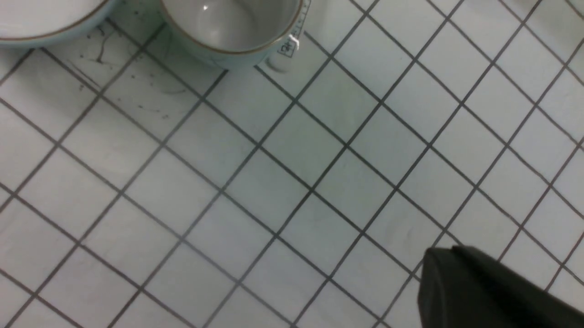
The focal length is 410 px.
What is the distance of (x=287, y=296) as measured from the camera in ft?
0.930

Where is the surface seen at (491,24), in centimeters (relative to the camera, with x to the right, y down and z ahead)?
(14.5, -11.1, 31.4)

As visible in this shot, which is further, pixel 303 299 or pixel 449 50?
pixel 449 50

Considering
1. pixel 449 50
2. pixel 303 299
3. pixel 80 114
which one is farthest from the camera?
pixel 449 50

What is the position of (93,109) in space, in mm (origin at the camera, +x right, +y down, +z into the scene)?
(-129, -39, 261)

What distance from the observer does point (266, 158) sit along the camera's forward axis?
0.282 metres

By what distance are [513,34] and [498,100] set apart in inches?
2.09

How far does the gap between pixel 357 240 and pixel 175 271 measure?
0.408 feet

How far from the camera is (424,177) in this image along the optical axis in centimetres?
30.4

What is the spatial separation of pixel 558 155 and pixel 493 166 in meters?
0.056

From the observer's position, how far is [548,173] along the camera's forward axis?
1.056 feet

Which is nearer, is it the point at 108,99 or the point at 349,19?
the point at 108,99

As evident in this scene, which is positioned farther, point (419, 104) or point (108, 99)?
point (419, 104)

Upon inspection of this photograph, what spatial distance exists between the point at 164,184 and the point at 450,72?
0.718 feet

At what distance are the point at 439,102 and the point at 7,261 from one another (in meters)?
0.305

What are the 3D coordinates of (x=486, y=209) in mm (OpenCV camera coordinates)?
(140, 29, 312)

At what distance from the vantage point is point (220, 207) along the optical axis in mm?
276

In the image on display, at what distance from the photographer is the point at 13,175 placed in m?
0.253

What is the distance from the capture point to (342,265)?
29.1 cm

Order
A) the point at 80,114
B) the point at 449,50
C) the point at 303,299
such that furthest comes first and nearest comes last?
the point at 449,50
the point at 303,299
the point at 80,114

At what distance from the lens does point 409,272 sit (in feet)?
0.983

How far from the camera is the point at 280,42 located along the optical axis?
213 mm

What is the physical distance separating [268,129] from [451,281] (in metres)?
0.207
